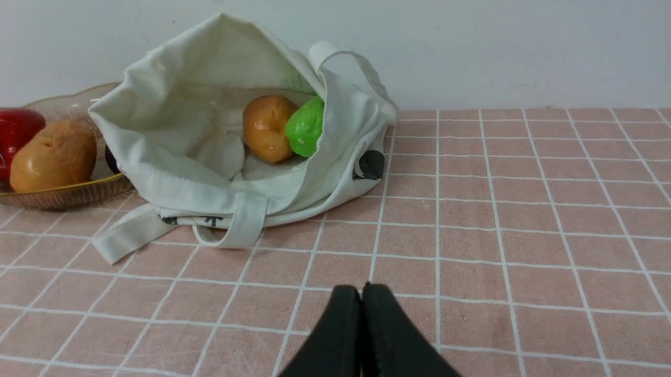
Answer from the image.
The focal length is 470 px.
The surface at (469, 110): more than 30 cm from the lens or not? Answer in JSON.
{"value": true}
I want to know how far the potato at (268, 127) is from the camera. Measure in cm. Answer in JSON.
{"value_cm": 46.6}
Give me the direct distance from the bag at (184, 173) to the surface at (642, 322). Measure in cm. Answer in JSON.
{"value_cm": 35.0}
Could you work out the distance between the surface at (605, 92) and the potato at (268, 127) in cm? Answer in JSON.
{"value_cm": 40.4}
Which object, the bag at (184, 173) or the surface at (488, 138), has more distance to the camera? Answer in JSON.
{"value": "surface at (488, 138)"}
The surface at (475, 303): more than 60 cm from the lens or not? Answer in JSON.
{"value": false}
